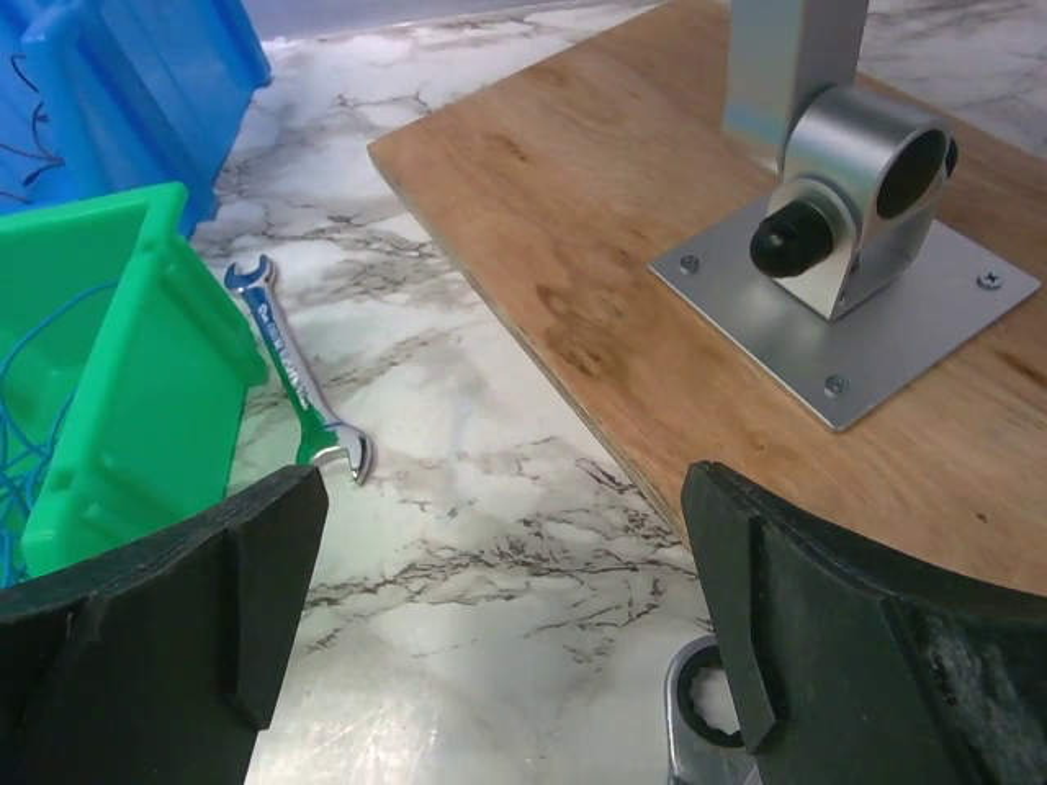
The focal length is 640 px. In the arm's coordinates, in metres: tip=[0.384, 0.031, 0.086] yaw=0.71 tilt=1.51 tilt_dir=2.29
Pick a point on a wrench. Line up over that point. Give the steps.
Wrench: pixel (329, 437)
Going straight down, the gripper lands at: (543, 592)
Gap right in the image ≈ -0.083 m
Gap up in the image ≈ 0.065 m
Image right, in the arm's axes = (cos(yaw), sin(yaw)) = (cos(0.71), sin(0.71)) = (0.758, 0.652)
Image up, in the arm's axes = (-sin(yaw), cos(yaw)) = (-0.652, 0.758)
Move = gap right × image right + gap up × image up = -0.083 × (0.758, 0.652) + 0.065 × (-0.652, 0.758) = (-0.105, -0.005) m
Target = tip + move = (0.384, 0.031) + (-0.105, -0.005) = (0.279, 0.026) m
Distance to move = √((-0.105)² + (-0.005)²) = 0.105 m
Already lined up (within 0.02 m)? 0.105 ≥ 0.02, so no
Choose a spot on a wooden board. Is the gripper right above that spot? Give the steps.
Wooden board: pixel (568, 172)
Going straight down, the gripper lands at: (543, 592)
Gap right in the image ≈ 0.019 m
Gap up in the image ≈ 0.196 m
Image right, in the arm's axes = (cos(yaw), sin(yaw)) = (cos(0.71), sin(0.71)) = (0.758, 0.652)
Image up, in the arm's axes = (-sin(yaw), cos(yaw)) = (-0.652, 0.758)
Move = gap right × image right + gap up × image up = 0.019 × (0.758, 0.652) + 0.196 × (-0.652, 0.758) = (-0.113, 0.161) m
Target = tip + move = (0.384, 0.031) + (-0.113, 0.161) = (0.271, 0.192) m
Distance to move = √((-0.113)² + 0.161²) = 0.197 m
Lined up (within 0.02 m)? 0.197 ≥ 0.02, so no
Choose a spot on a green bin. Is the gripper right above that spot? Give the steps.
Green bin: pixel (157, 358)
Going straight down, the gripper lands at: (543, 592)
Gap right in the image ≈ -0.117 m
Gap up in the image ≈ 0.061 m
Image right, in the arm's axes = (cos(yaw), sin(yaw)) = (cos(0.71), sin(0.71)) = (0.758, 0.652)
Image up, in the arm's axes = (-sin(yaw), cos(yaw)) = (-0.652, 0.758)
Move = gap right × image right + gap up × image up = -0.117 × (0.758, 0.652) + 0.061 × (-0.652, 0.758) = (-0.128, -0.030) m
Target = tip + move = (0.384, 0.031) + (-0.128, -0.030) = (0.256, 0.001) m
Distance to move = √((-0.128)² + (-0.030)²) = 0.131 m
Lined up (within 0.02 m)? 0.131 ≥ 0.02, so no
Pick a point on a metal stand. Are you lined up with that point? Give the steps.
Metal stand: pixel (844, 363)
Going straight down, the gripper lands at: (543, 592)
Gap right in the image ≈ 0.108 m
Gap up in the image ≈ 0.066 m
Image right, in the arm's axes = (cos(yaw), sin(yaw)) = (cos(0.71), sin(0.71)) = (0.758, 0.652)
Image up, in the arm's axes = (-sin(yaw), cos(yaw)) = (-0.652, 0.758)
Move = gap right × image right + gap up × image up = 0.108 × (0.758, 0.652) + 0.066 × (-0.652, 0.758) = (0.039, 0.120) m
Target = tip + move = (0.384, 0.031) + (0.039, 0.120) = (0.423, 0.151) m
Distance to move = √(0.039² + 0.120²) = 0.126 m
Lined up (within 0.02 m)? 0.126 ≥ 0.02, so no
